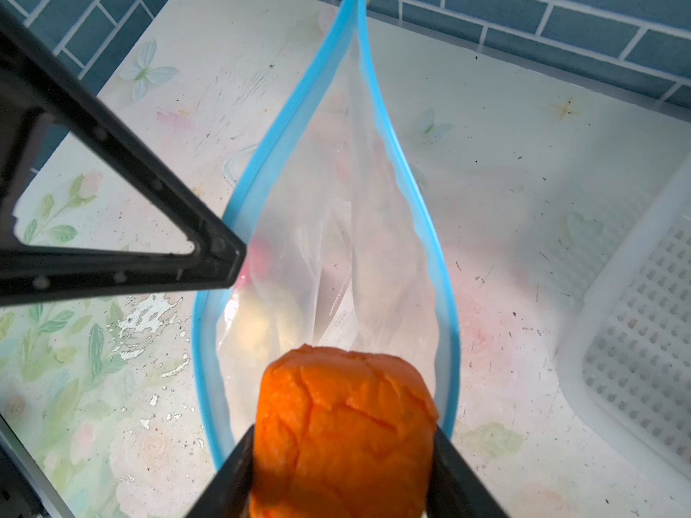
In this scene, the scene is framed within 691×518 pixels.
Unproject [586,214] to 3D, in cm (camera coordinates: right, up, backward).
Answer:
(25.1, 4.3, -31.3)

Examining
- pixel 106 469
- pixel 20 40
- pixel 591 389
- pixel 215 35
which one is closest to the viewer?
pixel 20 40

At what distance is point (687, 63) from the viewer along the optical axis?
12.41 inches

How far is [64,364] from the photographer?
1.207 ft

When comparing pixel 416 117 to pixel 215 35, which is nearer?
pixel 416 117

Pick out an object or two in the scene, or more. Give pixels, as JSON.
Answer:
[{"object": "zipper", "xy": [410, 179]}]

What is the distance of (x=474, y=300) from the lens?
30.8cm

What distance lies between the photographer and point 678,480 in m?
0.243

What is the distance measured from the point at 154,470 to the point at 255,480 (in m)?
0.353

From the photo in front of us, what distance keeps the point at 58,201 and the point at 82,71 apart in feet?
0.747

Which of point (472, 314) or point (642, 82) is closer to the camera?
point (472, 314)

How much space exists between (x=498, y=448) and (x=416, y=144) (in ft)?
1.042

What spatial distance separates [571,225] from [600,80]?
0.637ft

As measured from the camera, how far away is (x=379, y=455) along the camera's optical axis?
0.217ft

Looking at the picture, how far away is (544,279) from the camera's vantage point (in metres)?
0.303

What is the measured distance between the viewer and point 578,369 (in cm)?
27.6

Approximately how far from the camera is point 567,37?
0.354 metres

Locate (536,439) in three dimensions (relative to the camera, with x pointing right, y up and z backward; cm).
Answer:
(17.6, -15.6, -26.7)
